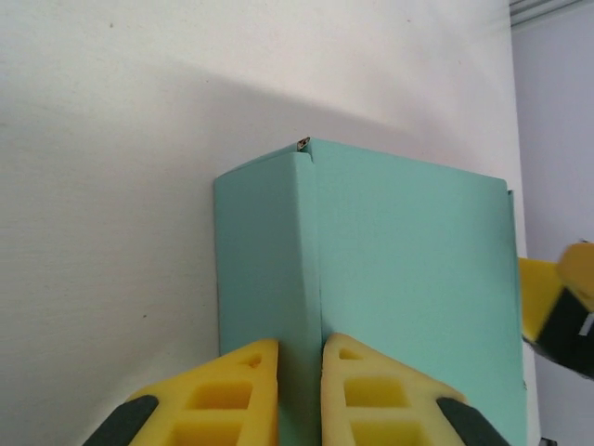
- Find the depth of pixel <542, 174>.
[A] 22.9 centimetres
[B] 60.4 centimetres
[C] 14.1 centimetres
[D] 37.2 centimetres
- B
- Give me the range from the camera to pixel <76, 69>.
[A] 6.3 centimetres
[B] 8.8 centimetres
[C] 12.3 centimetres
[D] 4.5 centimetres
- B
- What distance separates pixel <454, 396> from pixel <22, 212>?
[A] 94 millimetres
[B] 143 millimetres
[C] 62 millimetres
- A
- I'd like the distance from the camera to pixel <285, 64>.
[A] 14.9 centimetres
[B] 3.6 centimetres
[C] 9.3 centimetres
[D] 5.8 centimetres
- A
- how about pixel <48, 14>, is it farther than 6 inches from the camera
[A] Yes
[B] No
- B
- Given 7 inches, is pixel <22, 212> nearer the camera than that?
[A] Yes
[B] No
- A
